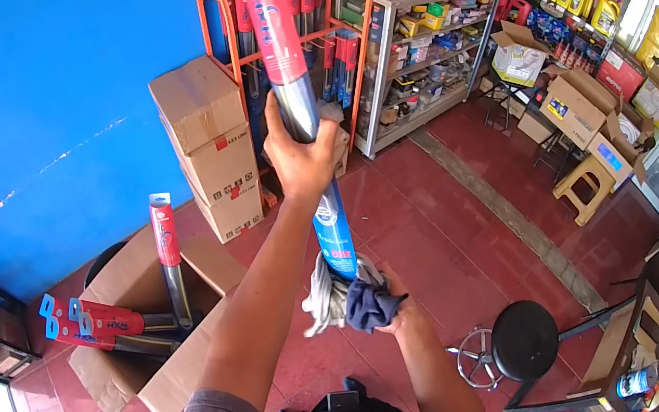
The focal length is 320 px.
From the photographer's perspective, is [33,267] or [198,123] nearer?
[198,123]

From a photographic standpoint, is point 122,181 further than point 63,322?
Yes

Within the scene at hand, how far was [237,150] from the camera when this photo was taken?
1.30 metres

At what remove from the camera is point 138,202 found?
5.235 ft

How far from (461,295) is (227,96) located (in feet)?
4.89

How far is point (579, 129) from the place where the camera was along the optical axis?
1.70 meters

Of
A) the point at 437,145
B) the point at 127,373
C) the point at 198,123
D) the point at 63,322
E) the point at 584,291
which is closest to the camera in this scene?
the point at 63,322

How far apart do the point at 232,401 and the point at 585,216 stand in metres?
2.64

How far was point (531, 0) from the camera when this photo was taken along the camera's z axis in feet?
7.89

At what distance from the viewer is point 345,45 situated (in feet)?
4.90

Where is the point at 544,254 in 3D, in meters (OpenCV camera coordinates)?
(1.449, 0.343, 1.786)

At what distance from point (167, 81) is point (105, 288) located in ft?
2.88

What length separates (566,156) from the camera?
7.339ft

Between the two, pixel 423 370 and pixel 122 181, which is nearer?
pixel 423 370

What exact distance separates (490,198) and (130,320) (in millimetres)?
2175

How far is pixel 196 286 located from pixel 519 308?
1.18 meters

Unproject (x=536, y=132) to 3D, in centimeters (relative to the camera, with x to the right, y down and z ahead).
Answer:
(190.4, -65.3, 242.9)

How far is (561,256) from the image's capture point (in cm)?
177.0

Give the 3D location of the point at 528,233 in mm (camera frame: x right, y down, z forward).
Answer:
(1367, 201, 1880)

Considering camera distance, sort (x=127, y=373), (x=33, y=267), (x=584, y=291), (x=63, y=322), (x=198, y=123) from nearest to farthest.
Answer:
1. (x=63, y=322)
2. (x=127, y=373)
3. (x=198, y=123)
4. (x=33, y=267)
5. (x=584, y=291)

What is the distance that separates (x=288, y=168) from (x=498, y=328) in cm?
106.4

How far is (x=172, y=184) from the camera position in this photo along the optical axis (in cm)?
166.2

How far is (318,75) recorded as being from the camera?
172.4 centimetres
